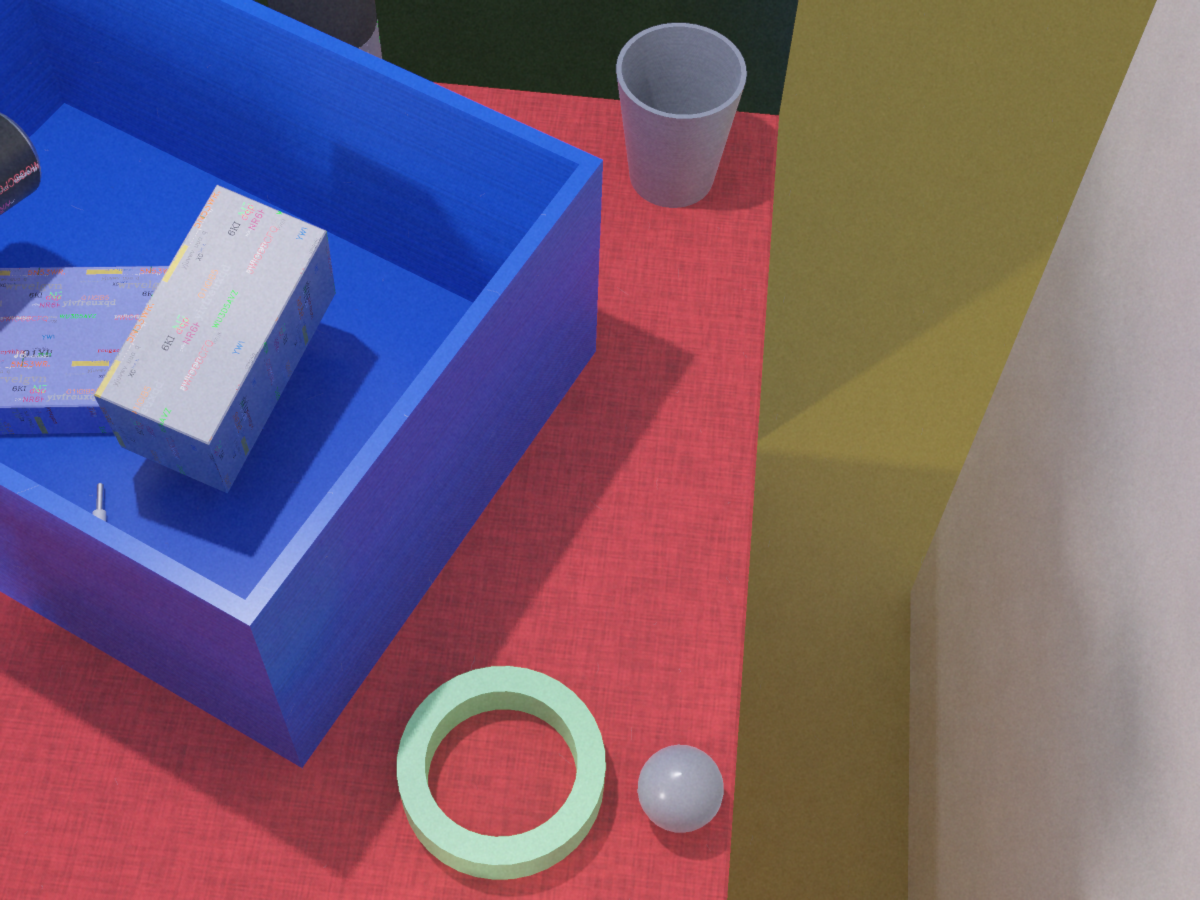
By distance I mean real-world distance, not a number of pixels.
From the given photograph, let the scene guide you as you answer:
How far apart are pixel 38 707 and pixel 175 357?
0.20m

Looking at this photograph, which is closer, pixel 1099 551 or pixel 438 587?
pixel 438 587

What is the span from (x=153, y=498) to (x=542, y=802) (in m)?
0.28

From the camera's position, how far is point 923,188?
192.7 centimetres

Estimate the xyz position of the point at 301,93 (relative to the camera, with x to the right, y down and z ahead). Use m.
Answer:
(-0.165, -0.197, 0.913)

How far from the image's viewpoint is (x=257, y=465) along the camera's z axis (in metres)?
0.93

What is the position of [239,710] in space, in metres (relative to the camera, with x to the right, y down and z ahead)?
(-0.178, 0.129, 0.815)

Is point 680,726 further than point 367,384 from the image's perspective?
No

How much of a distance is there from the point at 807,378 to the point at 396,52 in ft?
2.26

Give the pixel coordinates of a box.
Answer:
(219, 339)

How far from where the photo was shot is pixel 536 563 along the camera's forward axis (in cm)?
90.4

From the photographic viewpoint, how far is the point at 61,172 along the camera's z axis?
1.03 m

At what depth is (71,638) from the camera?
2.868 ft

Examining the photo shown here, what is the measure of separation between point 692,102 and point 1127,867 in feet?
1.69

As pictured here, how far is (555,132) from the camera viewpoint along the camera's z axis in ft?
3.50

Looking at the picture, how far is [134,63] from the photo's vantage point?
98.1 centimetres

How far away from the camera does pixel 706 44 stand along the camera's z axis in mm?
993

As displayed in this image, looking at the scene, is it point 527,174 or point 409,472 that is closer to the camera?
point 409,472
